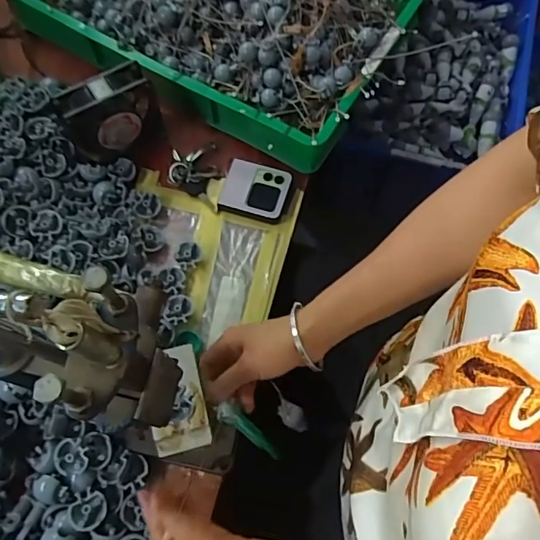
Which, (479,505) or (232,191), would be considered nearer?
(479,505)

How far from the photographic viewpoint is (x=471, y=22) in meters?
1.18

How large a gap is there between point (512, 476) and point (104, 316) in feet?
0.75

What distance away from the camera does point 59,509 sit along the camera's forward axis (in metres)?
0.52

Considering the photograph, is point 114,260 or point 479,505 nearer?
point 479,505

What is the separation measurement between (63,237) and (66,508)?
311 mm

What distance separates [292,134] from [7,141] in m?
0.40

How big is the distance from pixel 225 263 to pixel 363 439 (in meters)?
0.32

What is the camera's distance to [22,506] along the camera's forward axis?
52.6 centimetres

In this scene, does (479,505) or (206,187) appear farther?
(206,187)

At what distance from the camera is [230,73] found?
27.16 inches

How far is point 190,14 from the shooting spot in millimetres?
719

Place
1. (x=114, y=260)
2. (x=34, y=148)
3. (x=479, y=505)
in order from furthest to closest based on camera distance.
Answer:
(x=34, y=148) > (x=114, y=260) > (x=479, y=505)

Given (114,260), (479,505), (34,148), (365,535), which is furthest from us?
(34,148)

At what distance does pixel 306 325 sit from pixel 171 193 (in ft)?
1.18

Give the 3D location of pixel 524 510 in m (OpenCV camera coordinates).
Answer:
(0.091, 0.086, 0.173)

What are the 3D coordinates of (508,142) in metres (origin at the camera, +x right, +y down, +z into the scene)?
(0.178, -0.095, 0.360)

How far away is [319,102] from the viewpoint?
66.5 centimetres

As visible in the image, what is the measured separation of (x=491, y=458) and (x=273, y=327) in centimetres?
26.6

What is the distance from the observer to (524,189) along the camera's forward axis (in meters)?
0.34

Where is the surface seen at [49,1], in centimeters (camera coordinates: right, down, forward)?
(-35.2, -42.9, 76.8)

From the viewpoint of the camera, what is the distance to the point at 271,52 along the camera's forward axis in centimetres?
66.1

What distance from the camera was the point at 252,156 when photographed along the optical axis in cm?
70.5
